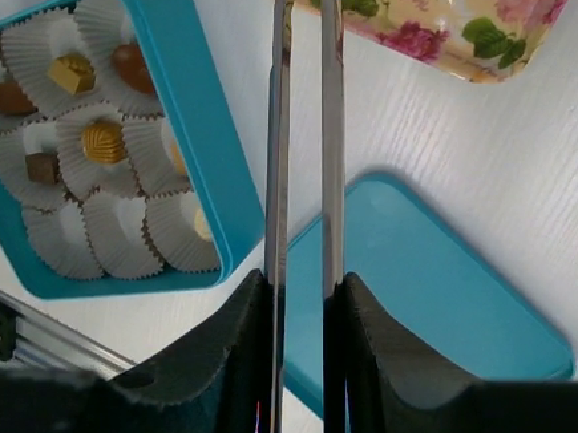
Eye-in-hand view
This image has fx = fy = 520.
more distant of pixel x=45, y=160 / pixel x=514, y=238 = pixel x=45, y=160
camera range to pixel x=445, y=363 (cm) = 8.3
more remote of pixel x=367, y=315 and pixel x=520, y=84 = pixel x=520, y=84
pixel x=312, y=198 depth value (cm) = 33.6
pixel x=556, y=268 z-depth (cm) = 29.6
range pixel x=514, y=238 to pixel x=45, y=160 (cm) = 32.3
